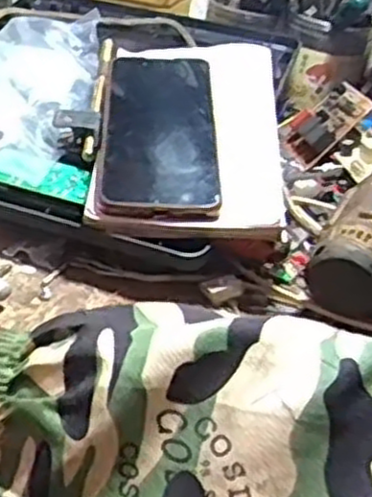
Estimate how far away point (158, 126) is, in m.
0.530
